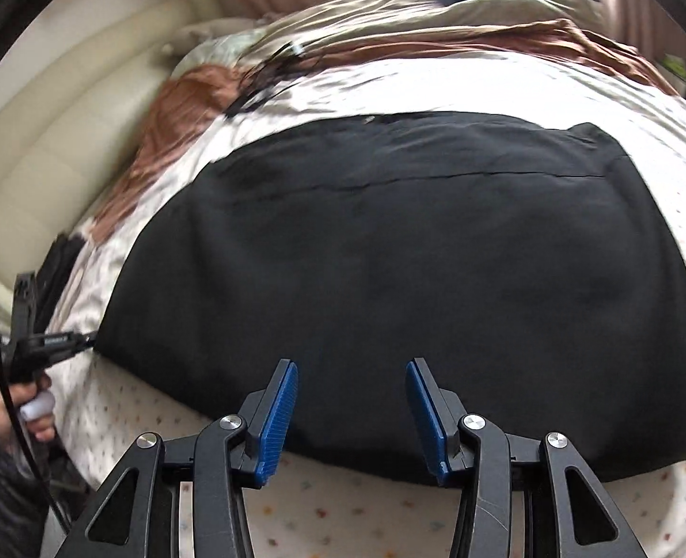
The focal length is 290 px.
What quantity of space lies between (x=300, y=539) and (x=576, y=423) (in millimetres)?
184

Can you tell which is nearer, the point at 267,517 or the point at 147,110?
the point at 267,517

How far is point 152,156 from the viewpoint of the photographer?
0.725 m

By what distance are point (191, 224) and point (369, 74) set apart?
49.7 cm

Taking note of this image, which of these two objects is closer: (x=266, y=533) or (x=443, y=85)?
(x=266, y=533)

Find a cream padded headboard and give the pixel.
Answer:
(61,122)

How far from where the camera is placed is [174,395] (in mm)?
208

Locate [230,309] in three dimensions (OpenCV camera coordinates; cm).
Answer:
(-9.1, 2.4, 22.1)

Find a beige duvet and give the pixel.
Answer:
(394, 13)

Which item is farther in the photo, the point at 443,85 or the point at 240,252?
the point at 443,85

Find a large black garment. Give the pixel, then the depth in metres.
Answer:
[394,269], 0.202 metres

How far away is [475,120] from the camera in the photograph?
279 millimetres

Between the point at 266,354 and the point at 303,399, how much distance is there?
42 millimetres

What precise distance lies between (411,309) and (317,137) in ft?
0.868

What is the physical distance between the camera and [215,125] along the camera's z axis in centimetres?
64.9

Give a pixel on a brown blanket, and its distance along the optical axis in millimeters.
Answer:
(189, 93), 745 millimeters

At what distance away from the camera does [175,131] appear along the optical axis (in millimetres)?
731

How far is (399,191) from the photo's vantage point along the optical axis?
24.1 centimetres

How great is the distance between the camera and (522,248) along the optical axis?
17.9cm

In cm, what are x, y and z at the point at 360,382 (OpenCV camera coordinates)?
(1.0, 6.0, 16.1)

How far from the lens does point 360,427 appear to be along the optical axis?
0.147m
